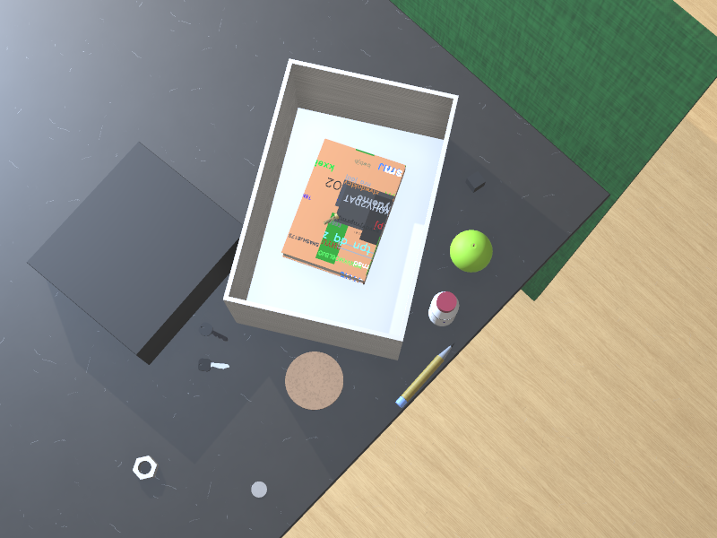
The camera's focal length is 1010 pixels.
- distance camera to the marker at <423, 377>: 1.55 meters
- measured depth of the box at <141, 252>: 1.52 meters
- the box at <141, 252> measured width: 0.24 meters
